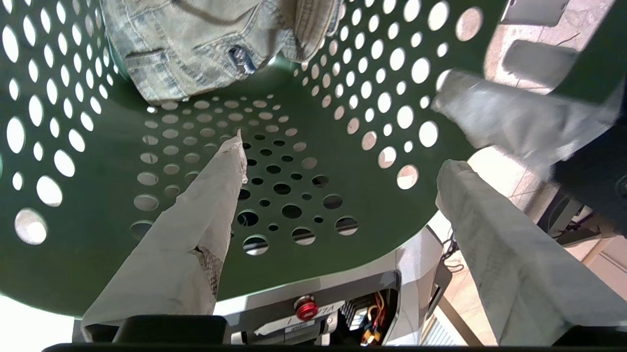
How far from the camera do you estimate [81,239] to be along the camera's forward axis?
19.6 centimetres

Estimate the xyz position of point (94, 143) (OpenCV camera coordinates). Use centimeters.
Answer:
(-18.3, -3.0, 26.4)

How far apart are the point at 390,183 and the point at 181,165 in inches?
7.77

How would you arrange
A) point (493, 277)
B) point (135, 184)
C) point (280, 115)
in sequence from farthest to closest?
point (280, 115) > point (135, 184) > point (493, 277)

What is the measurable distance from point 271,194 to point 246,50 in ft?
0.520

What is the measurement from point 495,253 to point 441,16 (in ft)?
0.657

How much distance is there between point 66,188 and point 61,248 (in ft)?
0.163

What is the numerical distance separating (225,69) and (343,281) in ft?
0.928

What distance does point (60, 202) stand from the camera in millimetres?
203

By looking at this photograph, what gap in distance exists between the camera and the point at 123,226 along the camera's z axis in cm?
22.5

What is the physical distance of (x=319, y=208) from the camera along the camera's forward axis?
292mm

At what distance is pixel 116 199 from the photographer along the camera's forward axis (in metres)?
0.240

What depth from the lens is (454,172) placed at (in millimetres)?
123

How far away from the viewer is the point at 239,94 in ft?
1.432

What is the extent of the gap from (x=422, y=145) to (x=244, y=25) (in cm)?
20.6

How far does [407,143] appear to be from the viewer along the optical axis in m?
0.276

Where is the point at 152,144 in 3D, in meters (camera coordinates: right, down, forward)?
(-0.160, -0.036, 0.314)

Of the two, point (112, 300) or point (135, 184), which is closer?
point (112, 300)

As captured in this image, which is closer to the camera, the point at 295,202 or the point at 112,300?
the point at 112,300

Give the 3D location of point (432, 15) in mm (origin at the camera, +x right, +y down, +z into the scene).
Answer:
(89, -122, 233)

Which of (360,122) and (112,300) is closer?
(112,300)

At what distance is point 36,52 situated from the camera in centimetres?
20.6

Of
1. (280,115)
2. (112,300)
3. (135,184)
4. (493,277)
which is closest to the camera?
(112,300)
